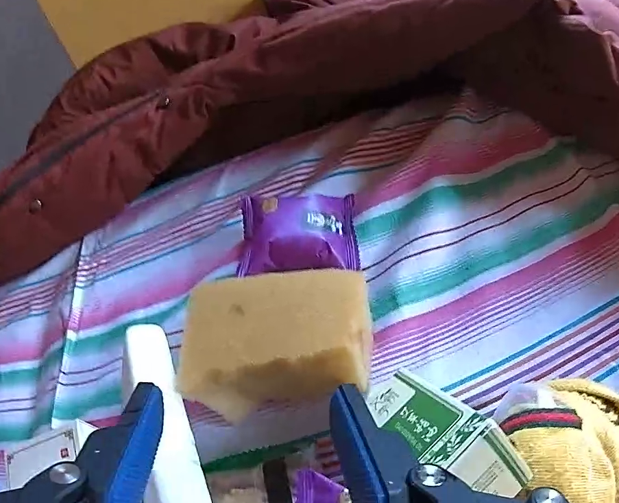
Between point (539, 402) and point (273, 57), which is at greater depth?
I'd go with point (273, 57).
Between point (373, 395) and point (256, 153), which is at greater depth?
I'd go with point (256, 153).
Between point (45, 14) and point (500, 212), which is at greater depth?
I'd go with point (45, 14).
please estimate depth for point (254, 329)
Somewhere near 0.157 m.
How far is it from point (373, 395) over to point (500, 212)?
0.127 m or so.
Using depth, how far is point (45, 14) from point (539, 402)?
Estimated: 0.878 m.
